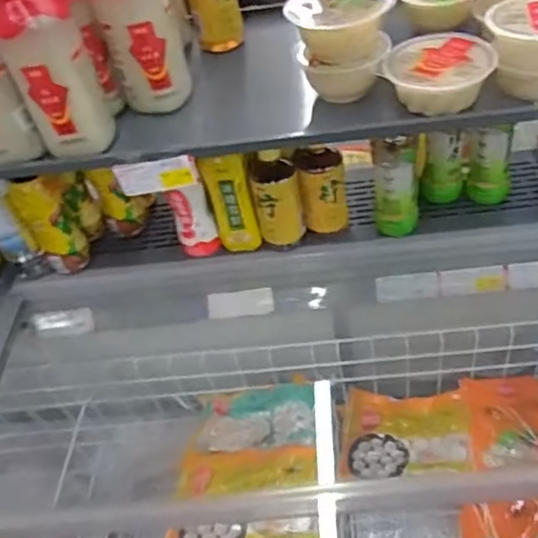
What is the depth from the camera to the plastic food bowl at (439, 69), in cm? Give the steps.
Opposite edges: (381, 67), (497, 67)
True size across the view ≈ 13.5 cm
Size in pixels = 497 - 381 = 116 px
Focal length ≈ 610 px
Distance = focal length × true size / size in pixels = 610 × 13.5 / 116 = 71.0 cm
